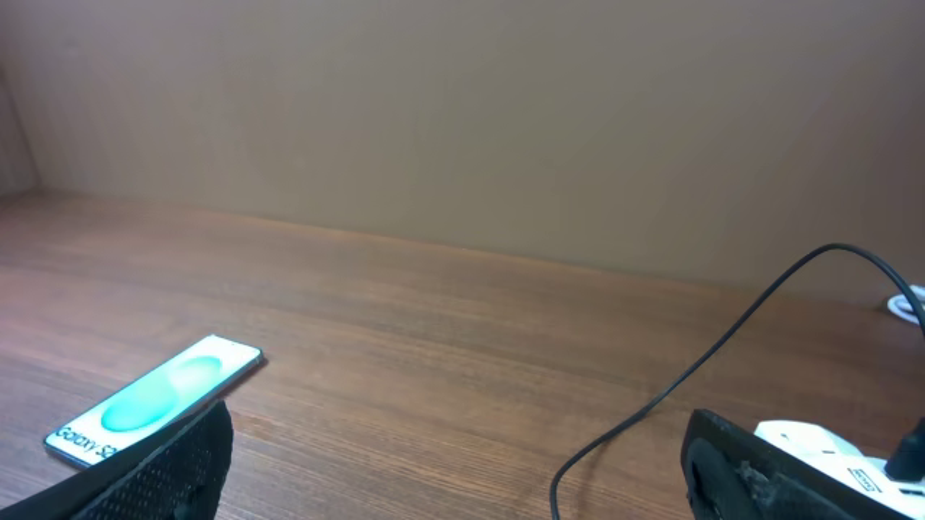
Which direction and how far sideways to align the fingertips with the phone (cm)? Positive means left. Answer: 22.2
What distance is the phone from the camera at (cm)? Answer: 36.7
